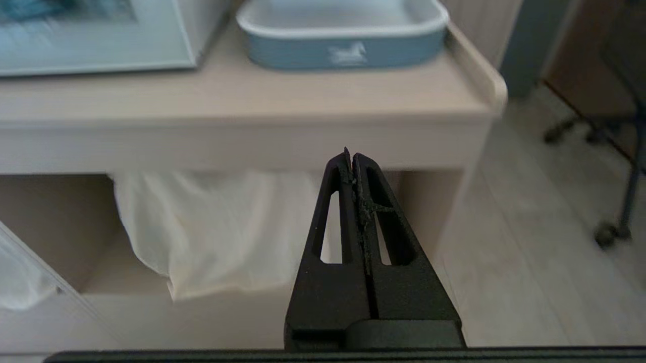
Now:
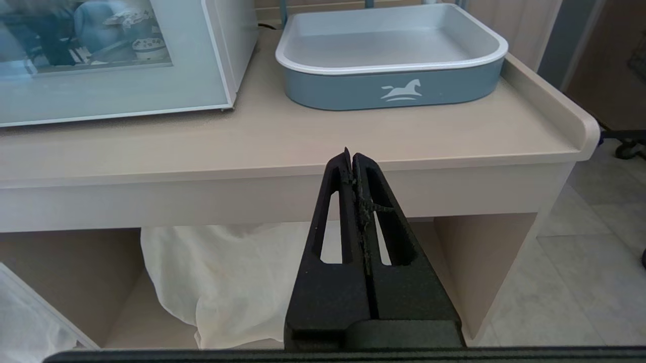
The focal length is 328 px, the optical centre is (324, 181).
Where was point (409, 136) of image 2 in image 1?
[348, 94]
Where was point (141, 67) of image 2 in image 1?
[109, 23]
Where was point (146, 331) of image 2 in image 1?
[122, 281]
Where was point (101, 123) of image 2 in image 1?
[74, 76]
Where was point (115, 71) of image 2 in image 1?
[85, 25]
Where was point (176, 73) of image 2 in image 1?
[142, 31]
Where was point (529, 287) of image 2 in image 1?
[490, 258]
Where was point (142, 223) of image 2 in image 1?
[111, 167]
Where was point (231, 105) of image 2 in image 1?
[194, 62]
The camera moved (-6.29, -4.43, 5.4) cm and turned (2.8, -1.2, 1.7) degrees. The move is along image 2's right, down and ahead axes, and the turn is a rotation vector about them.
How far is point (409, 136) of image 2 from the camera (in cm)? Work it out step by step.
Same point in image 1: (348, 94)
Lens distortion: small
Corrected for the turn = (348, 94) rotated by (-2.8, 1.2, -1.7) degrees = (352, 110)
Disparity in x = 352 − 409 = -57 px
Pixels from centre = 352 − 324 = 28 px
Depth = (focal length × move right − pixels from centre × move ahead) / disparity = (328 × (-6.29) − 28 × 5.4) / (-57) = (-2063.12 − 151.2) / (-57) = -2214.32 / (-57) = 38.8 cm
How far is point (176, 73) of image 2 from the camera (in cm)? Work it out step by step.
Same point in image 1: (142, 31)
Lens distortion: small
Corrected for the turn = (142, 31) rotated by (-2.8, 1.2, -1.7) degrees = (150, 57)
Disparity in x = 150 − 176 = -26 px
Pixels from centre = 150 − 324 = -174 px
Depth = (focal length × move right − pixels from centre × move ahead) / disparity = (328 × (-6.29) − (-174) × 5.4) / (-26) = (-2063.12 − (-939.6)) / (-26) = -1123.52 / (-26) = 43.2 cm
